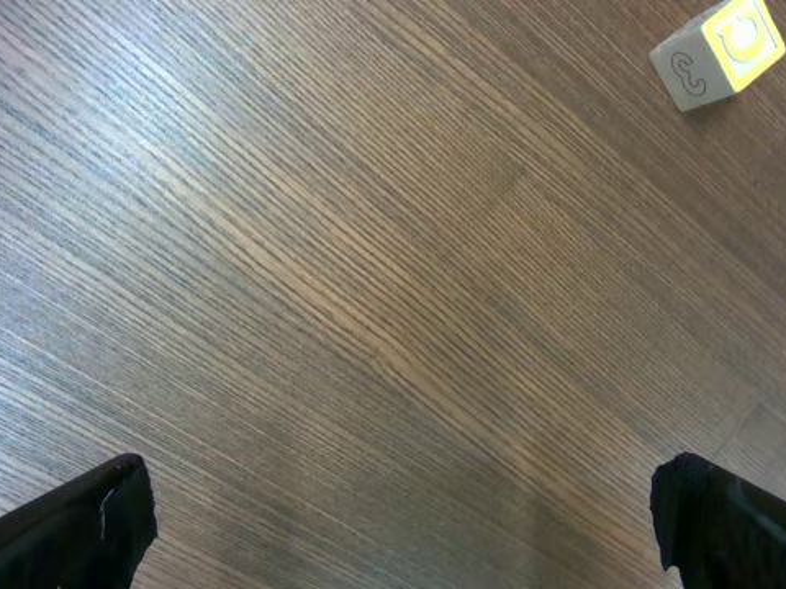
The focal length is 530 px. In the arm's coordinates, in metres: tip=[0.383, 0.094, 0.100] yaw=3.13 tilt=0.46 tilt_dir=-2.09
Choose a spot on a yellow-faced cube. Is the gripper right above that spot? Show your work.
Yellow-faced cube: at (722, 49)
Where the gripper would land: (341, 365)
Error right in the picture ≈ 0.142 m
Error up in the picture ≈ 0.123 m
Picture right, in the arm's axes = (cos(yaw), sin(yaw)) = (cos(3.13), sin(3.13)) = (-1.000, 0.012)
Picture up, in the arm's axes = (-sin(yaw), cos(yaw)) = (-0.012, -1.000)
Move = error right × picture right + error up × picture up = 0.142 × (-1.000, 0.012) + 0.123 × (-0.012, -1.000) = (-0.143, -0.121) m
Target = tip + move = (0.383, 0.094) + (-0.143, -0.121) = (0.240, -0.027) m
Length of the move = √((-0.143)² + (-0.121)²) = 0.187 m
Lined up (within 0.02 m)? 0.187 ≥ 0.02, so no
